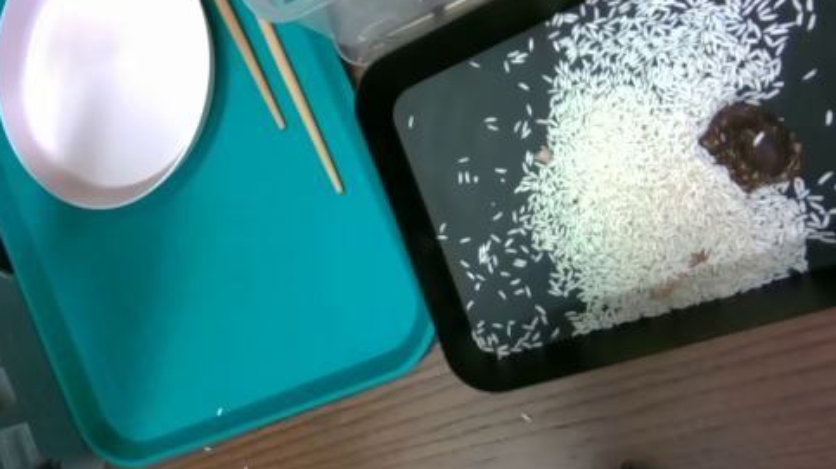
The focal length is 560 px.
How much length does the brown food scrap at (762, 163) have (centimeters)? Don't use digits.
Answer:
four centimetres
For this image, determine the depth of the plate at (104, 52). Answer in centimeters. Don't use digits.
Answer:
thirty-nine centimetres
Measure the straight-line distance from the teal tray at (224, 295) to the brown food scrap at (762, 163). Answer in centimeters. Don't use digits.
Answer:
thirty-one centimetres
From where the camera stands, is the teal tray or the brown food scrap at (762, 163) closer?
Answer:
the brown food scrap
